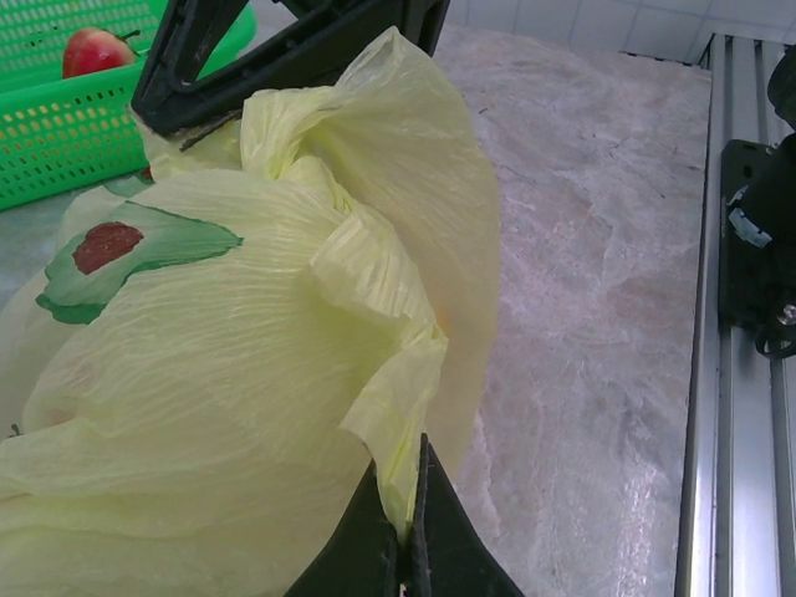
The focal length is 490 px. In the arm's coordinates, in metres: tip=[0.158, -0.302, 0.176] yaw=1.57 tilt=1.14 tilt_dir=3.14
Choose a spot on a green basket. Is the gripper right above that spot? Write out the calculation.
Green basket: pixel (70, 137)
Going straight down, the gripper lands at: (399, 589)
Offset right in the image ≈ -0.240 m
Offset up in the image ≈ 0.276 m
Image right, in the arm's axes = (cos(yaw), sin(yaw)) = (cos(1.57), sin(1.57)) = (0.001, 1.000)
Image up, in the arm's axes = (-sin(yaw), cos(yaw)) = (-1.000, 0.001)
Move = offset right × image right + offset up × image up = -0.240 × (0.001, 1.000) + 0.276 × (-1.000, 0.001) = (-0.276, -0.240) m
New position = tip + move = (0.158, -0.302) + (-0.276, -0.240) = (-0.118, -0.542) m
Length of the move = √((-0.276)² + (-0.240)²) = 0.366 m
Lined up (within 0.02 m)? 0.366 ≥ 0.02, so no
